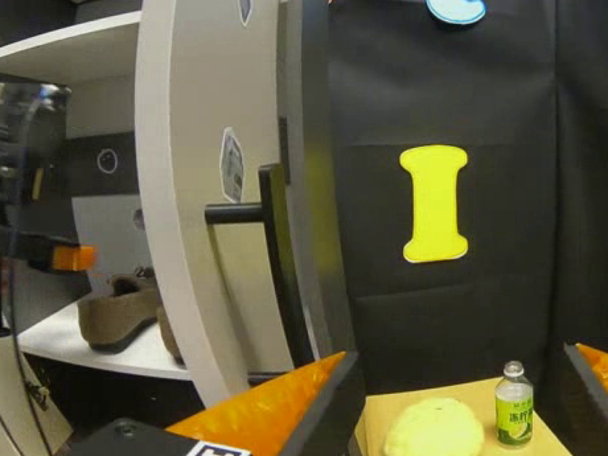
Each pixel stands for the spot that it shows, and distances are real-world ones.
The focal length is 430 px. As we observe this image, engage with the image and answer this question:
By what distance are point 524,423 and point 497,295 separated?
0.536 m

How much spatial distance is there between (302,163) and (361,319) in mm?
786

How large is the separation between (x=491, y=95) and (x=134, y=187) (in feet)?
2.878

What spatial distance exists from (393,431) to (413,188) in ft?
2.130

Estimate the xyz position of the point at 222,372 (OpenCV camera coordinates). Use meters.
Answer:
(-0.040, 0.072, 0.179)

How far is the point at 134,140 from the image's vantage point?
0.720 m

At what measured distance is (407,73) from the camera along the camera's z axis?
3.144 feet

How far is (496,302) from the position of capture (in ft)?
3.593

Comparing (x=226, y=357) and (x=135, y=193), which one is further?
(x=135, y=193)

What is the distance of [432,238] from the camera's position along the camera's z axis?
3.454ft

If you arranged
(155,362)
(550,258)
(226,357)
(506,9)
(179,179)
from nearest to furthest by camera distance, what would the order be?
(179,179) < (226,357) < (155,362) < (506,9) < (550,258)

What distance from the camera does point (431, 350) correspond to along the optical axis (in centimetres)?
112.5

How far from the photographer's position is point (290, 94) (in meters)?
0.386

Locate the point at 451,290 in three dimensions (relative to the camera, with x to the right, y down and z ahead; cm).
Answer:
(38.5, 19.7, 108.6)

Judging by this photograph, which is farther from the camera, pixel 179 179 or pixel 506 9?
pixel 506 9

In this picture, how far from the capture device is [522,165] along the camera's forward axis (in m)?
1.000

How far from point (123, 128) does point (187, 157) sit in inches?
25.24

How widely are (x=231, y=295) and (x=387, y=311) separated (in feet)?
3.076

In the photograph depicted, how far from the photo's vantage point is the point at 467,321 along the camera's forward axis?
1.107m

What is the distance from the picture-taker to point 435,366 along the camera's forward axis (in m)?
1.136

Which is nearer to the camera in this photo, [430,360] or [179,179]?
[179,179]

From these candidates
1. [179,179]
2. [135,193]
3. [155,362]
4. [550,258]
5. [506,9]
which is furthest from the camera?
[550,258]

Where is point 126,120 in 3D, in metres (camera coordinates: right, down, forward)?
(-0.341, -0.198, 0.715)
